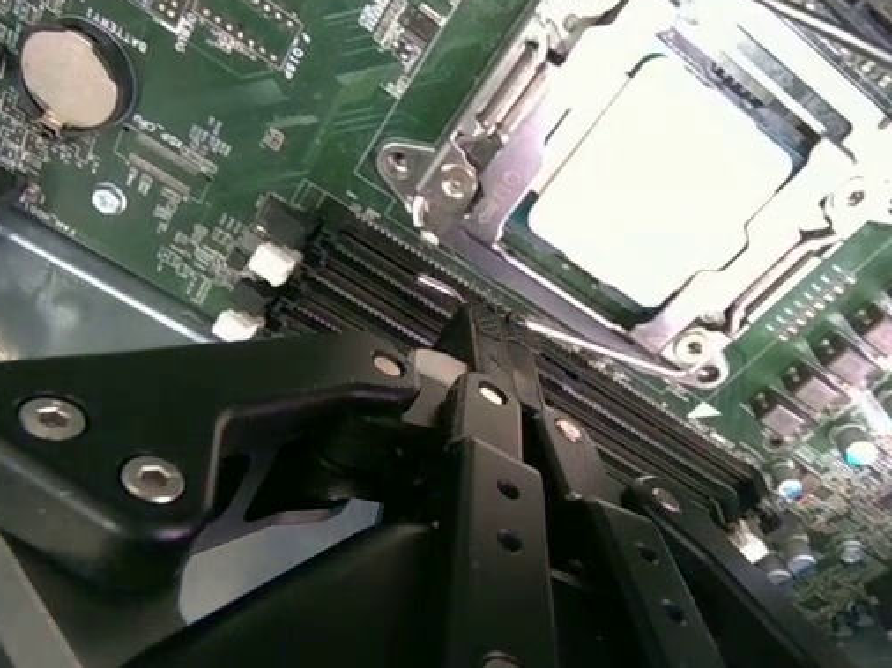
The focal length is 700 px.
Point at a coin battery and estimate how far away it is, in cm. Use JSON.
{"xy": [67, 74], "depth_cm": 14.2}
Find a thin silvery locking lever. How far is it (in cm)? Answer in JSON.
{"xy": [579, 341], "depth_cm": 17.6}
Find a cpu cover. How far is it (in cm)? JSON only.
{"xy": [533, 92], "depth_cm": 13.7}
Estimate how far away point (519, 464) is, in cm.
10.0
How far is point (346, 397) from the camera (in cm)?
10.0
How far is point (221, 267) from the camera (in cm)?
17.2
